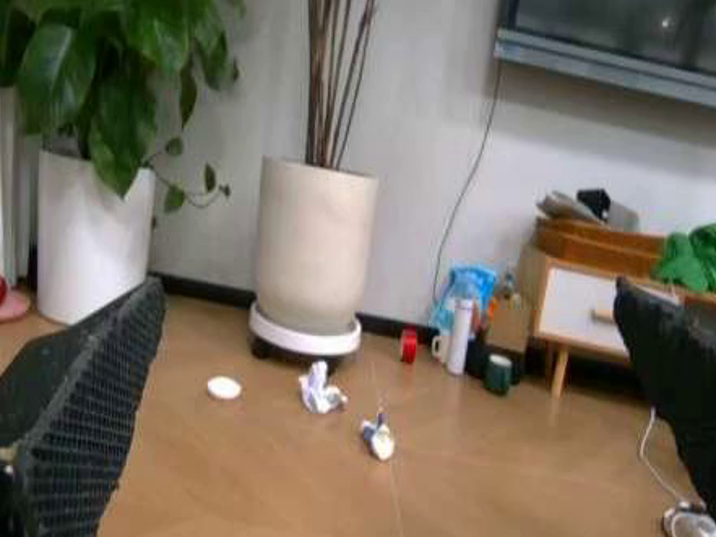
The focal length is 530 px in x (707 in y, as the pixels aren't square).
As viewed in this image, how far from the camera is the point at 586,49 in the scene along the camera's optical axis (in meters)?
1.96

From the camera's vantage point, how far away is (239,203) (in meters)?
2.14

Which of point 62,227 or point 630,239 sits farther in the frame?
point 630,239

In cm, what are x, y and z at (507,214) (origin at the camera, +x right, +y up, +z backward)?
(60.0, 16.1, -215.6)

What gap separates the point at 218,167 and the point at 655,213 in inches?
69.59

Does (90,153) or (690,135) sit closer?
(90,153)

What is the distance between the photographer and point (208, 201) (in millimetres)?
2124

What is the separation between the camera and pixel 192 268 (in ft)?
7.09

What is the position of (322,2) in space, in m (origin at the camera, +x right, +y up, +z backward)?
(-0.119, 0.654, -1.739)

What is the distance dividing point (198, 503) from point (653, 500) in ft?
3.74

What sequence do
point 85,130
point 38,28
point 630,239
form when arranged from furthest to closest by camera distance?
point 630,239, point 85,130, point 38,28

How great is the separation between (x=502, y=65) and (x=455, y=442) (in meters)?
1.18

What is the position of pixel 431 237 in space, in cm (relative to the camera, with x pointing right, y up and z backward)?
(29.4, 9.2, -215.7)

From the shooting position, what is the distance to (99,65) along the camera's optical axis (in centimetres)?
152.9

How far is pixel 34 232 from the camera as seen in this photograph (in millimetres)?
1951

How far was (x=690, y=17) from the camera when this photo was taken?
199.1 cm

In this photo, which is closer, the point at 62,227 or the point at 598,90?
the point at 62,227

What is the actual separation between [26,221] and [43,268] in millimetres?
338

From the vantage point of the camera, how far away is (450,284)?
2.12m

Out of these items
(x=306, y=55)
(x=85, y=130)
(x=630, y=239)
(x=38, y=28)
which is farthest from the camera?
(x=306, y=55)

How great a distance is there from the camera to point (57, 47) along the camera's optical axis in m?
1.42

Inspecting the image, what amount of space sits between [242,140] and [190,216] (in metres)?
0.32

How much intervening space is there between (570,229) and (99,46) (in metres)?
1.58
